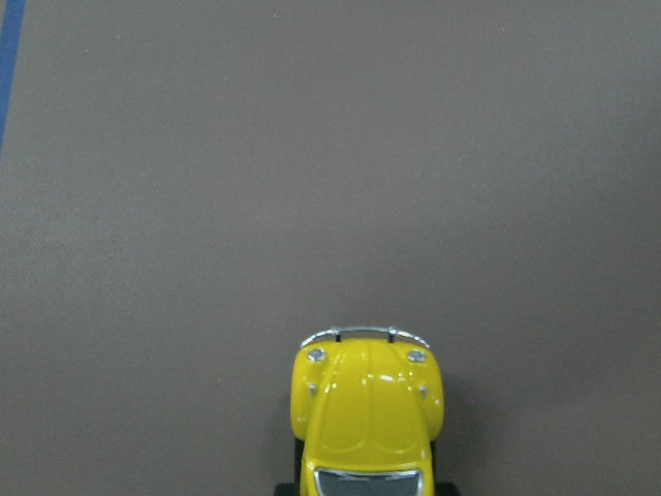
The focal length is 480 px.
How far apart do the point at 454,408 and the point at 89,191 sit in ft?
0.613

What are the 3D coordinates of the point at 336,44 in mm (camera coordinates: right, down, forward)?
(3, -105, 245)

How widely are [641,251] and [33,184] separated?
27.8 centimetres

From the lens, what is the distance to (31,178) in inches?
8.82

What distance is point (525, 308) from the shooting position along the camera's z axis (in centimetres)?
20.3

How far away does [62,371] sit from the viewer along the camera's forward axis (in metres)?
0.197

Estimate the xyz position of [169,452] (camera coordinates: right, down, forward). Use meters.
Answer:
(-0.063, 0.079, 0.187)

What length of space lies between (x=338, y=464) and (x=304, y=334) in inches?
3.04

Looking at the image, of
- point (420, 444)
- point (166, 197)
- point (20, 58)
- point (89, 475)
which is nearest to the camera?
point (420, 444)

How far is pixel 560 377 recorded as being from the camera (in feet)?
0.638

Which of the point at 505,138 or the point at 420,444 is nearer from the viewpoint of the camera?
the point at 420,444

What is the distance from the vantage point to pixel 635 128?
0.231 meters

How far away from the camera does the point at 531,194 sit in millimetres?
220

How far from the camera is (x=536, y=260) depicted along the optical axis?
0.210m

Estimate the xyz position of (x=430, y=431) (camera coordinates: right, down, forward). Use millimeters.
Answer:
(29, 54, 142)

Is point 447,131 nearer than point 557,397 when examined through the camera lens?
No

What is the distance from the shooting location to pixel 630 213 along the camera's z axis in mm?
217

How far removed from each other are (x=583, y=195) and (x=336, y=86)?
5.02 inches

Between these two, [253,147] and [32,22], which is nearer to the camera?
[253,147]

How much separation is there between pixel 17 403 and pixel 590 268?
24.7 cm

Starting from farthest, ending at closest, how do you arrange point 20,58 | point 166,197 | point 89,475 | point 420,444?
point 20,58, point 166,197, point 89,475, point 420,444

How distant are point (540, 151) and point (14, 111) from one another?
0.839ft

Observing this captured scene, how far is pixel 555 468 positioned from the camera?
0.184 metres
